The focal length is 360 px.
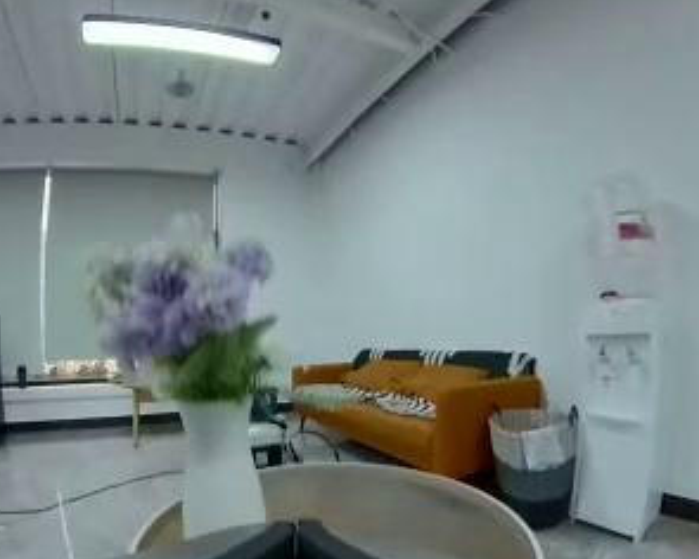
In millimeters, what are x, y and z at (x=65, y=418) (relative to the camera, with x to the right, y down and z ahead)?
(-2499, 1128, 2402)

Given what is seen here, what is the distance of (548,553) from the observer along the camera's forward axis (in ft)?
3.039

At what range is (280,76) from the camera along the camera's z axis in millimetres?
2784

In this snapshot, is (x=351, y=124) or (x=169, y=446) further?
(x=351, y=124)

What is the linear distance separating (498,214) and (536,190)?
25.3cm

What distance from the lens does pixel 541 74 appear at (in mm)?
1723

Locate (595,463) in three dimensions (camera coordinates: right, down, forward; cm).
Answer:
(93.9, 62.9, 109.8)

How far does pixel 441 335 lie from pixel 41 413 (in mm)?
3359

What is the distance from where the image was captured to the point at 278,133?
3614 millimetres

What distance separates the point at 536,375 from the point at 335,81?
8.614ft

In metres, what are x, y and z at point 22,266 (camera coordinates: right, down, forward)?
(-2.998, -0.268, 2.585)

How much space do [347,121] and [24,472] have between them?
11.727 feet

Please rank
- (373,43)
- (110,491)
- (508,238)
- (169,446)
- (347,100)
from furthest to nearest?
(347,100)
(373,43)
(169,446)
(508,238)
(110,491)

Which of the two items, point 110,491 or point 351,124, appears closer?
point 110,491

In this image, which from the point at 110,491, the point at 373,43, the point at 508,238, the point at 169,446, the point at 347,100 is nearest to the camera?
the point at 110,491

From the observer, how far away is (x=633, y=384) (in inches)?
41.40

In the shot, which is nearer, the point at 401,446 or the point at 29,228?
the point at 401,446

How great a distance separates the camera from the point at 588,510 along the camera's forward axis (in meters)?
1.066

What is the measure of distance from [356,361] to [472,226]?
1.443 meters

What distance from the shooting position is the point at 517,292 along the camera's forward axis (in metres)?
1.820

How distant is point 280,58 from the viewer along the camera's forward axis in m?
2.565

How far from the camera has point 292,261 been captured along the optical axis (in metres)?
3.728

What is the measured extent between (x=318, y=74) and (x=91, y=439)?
344.4 centimetres
